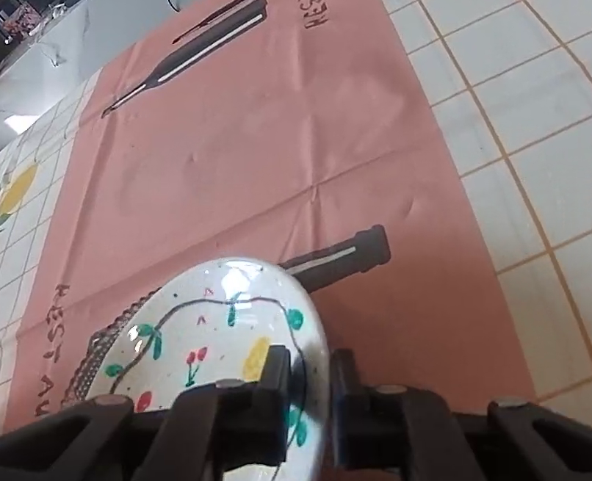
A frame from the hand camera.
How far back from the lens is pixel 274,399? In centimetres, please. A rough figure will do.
10
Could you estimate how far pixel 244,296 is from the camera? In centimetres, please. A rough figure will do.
18
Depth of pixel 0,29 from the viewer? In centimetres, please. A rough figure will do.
167
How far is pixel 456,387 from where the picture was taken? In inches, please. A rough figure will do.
6
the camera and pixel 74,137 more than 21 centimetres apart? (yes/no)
Yes.
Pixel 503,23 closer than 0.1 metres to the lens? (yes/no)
No.
